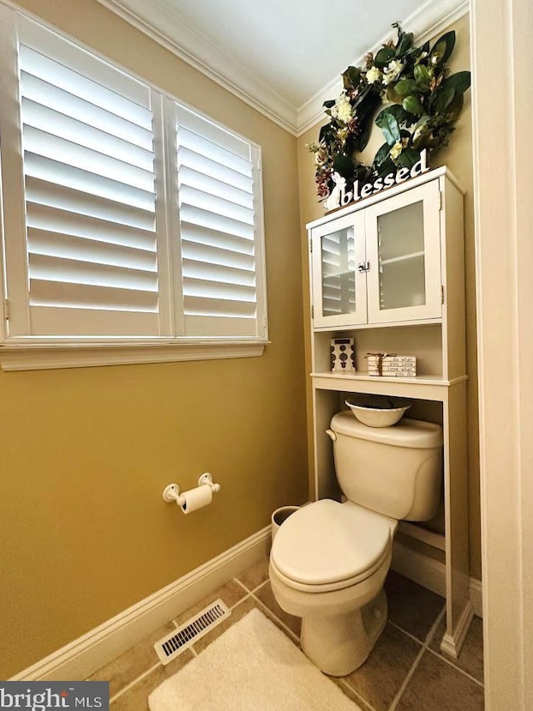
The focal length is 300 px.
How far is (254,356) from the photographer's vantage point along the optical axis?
159 cm

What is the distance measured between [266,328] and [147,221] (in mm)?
751

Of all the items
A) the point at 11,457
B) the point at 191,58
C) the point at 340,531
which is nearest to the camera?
the point at 11,457

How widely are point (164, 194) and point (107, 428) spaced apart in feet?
3.16

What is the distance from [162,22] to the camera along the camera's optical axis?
122cm

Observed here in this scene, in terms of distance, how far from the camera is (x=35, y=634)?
96 cm

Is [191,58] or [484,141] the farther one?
[191,58]

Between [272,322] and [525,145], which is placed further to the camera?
[272,322]

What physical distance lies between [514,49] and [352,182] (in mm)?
1124

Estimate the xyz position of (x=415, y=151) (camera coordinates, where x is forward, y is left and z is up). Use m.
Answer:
(1.27, -0.63, 0.87)

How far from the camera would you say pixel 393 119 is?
1308 mm

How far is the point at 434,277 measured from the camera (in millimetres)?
1136

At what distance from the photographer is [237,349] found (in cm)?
150

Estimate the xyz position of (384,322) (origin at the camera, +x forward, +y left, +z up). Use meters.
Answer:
(1.28, -0.50, 0.14)

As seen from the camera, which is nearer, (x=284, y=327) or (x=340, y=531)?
(x=340, y=531)

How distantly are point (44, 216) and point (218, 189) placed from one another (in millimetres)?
742

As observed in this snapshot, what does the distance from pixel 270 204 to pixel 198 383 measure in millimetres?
1068

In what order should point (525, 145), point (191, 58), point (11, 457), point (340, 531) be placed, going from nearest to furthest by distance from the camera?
point (525, 145), point (11, 457), point (340, 531), point (191, 58)

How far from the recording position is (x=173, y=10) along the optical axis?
3.99 feet

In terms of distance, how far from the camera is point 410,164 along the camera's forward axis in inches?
50.2

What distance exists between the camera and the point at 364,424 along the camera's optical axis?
138 centimetres

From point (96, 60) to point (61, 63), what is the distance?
0.13 metres

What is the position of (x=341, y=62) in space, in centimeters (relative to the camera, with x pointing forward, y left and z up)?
(148, -37, 146)
